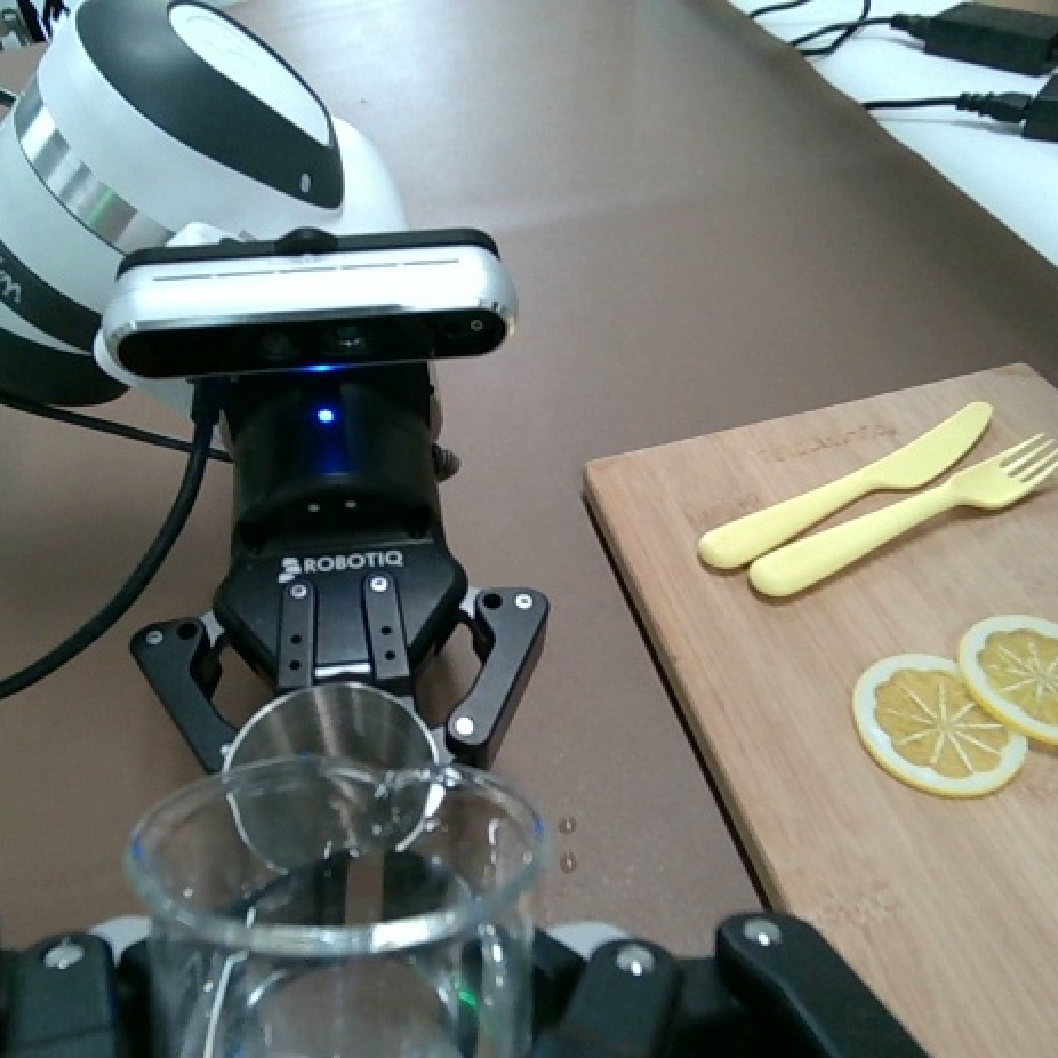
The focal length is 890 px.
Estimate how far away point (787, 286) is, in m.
0.554
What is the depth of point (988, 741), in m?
0.312
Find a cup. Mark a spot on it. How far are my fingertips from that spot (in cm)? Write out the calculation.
Where the fingertips would meet: pixel (379, 874), depth ≈ 16.4 cm
Cup: pixel (353, 960), depth ≈ 10.0 cm
Forward = object depth - fingertip depth = 10.0 - 16.4 = -6.4 cm
Right of the fingertips ≈ 0.1 cm
Down from the fingertips ≈ -1.3 cm
Distance = √(forward² + right² + down²) = √((-6.4)² + 0.1² + (-1.3)²) = 6.5 cm
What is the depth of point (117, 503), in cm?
50.4
